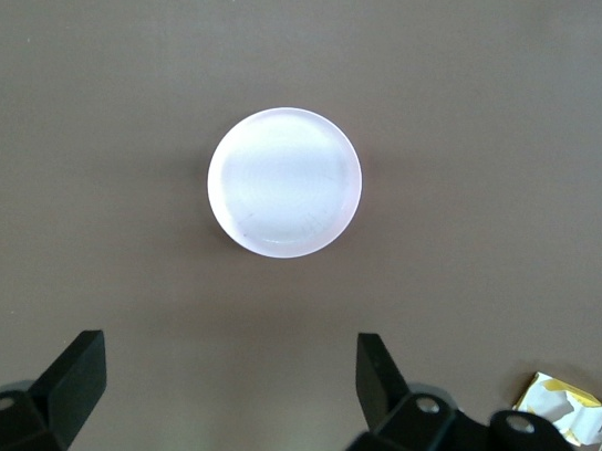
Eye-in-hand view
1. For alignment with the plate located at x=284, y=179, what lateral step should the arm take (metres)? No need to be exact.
0.04 right
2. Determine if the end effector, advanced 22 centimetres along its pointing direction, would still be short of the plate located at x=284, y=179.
yes
